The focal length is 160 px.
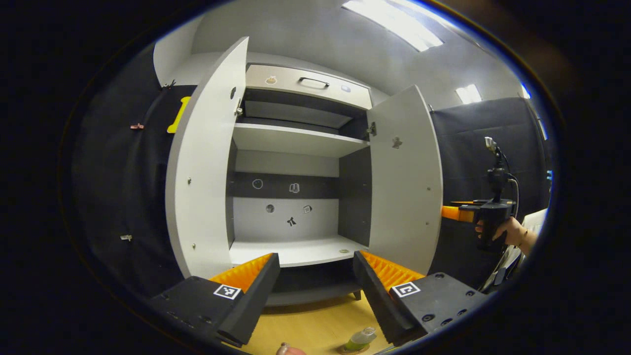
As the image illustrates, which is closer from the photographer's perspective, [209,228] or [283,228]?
[209,228]

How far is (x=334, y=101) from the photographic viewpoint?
0.520 m

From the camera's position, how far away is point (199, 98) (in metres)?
0.138

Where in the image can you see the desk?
[315,325]

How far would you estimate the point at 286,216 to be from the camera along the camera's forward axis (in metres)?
0.683

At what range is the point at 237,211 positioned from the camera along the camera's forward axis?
0.611 metres

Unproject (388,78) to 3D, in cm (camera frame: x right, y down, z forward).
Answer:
(92.8, -145.1, 143.2)

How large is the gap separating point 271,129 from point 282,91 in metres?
0.171

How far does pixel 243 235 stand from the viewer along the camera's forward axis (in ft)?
2.003

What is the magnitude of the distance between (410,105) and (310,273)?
0.865 meters

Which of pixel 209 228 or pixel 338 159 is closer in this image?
pixel 209 228

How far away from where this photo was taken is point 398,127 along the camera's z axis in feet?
1.358

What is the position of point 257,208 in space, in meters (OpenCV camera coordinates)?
(-0.248, 0.141, 0.641)

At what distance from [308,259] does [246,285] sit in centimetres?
41.8

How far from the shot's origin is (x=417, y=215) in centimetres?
33.9

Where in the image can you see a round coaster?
[350,349]

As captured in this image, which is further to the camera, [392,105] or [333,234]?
[333,234]

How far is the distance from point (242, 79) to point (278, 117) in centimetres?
33.5

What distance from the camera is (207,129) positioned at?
7.95 inches
